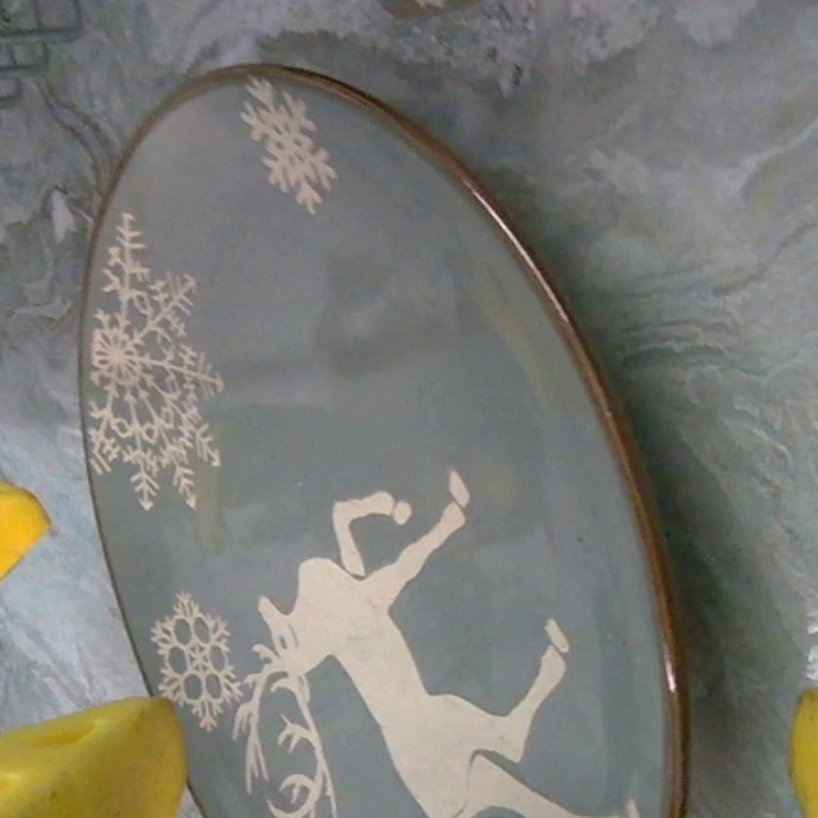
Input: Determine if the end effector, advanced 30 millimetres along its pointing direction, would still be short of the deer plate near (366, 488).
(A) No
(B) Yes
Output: (B)
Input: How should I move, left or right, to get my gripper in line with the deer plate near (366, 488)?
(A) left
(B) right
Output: (A)
